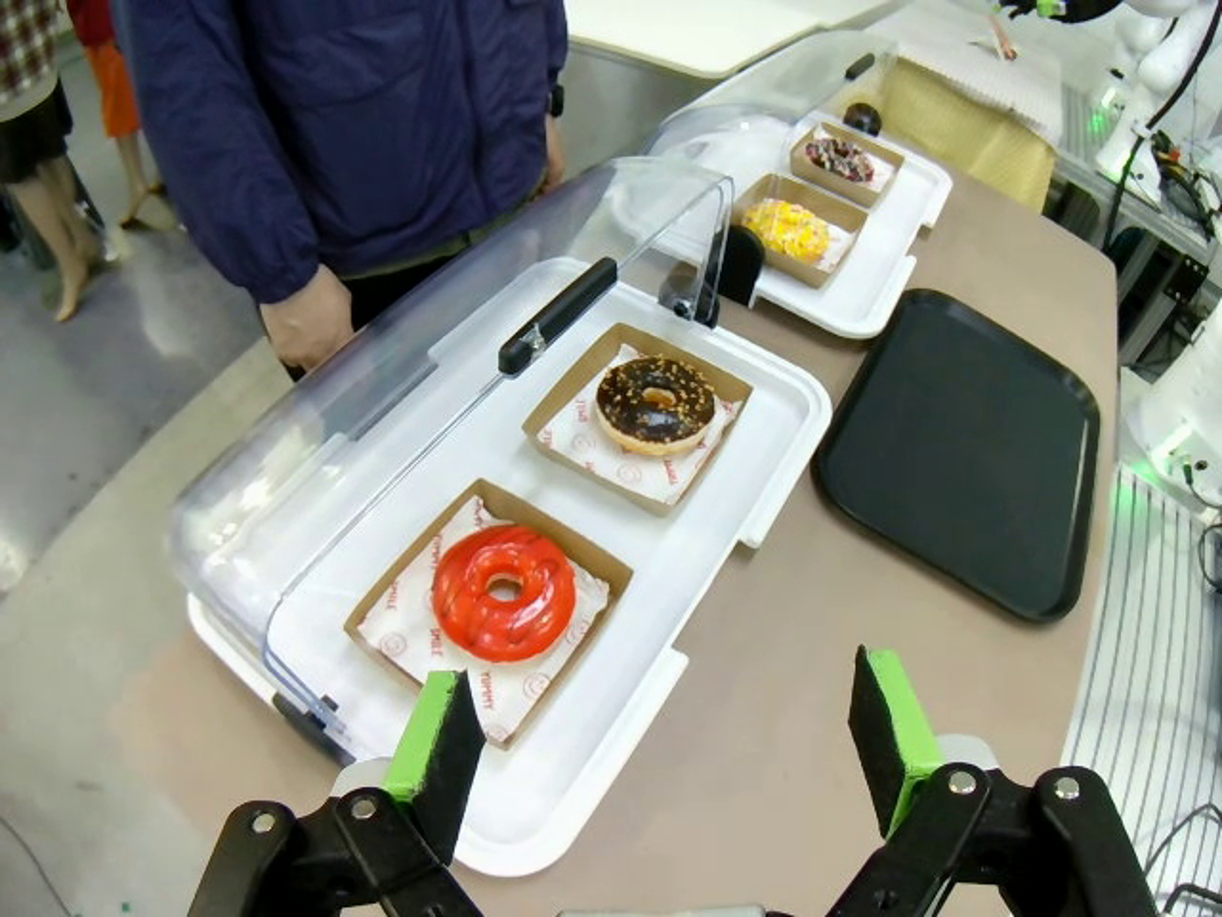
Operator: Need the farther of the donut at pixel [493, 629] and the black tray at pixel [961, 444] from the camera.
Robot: the black tray
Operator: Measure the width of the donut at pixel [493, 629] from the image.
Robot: 8.9 cm
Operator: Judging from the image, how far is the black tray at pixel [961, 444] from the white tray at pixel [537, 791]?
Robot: 47.3 cm
